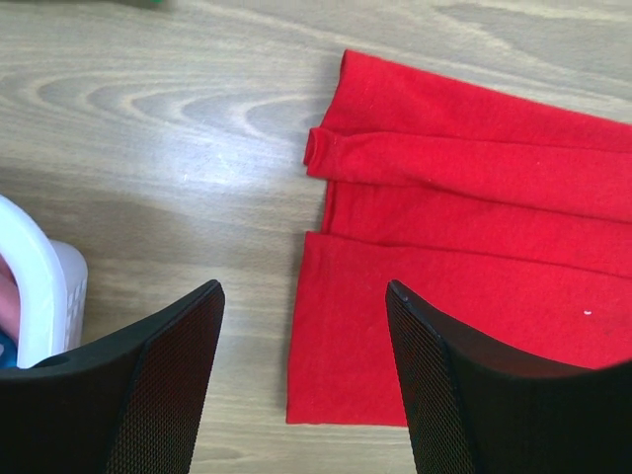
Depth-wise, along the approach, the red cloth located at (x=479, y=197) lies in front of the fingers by 3.6 inches.
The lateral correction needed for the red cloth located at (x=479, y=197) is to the right.
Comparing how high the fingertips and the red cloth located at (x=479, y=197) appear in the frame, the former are lower.
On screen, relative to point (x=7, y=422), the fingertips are higher.
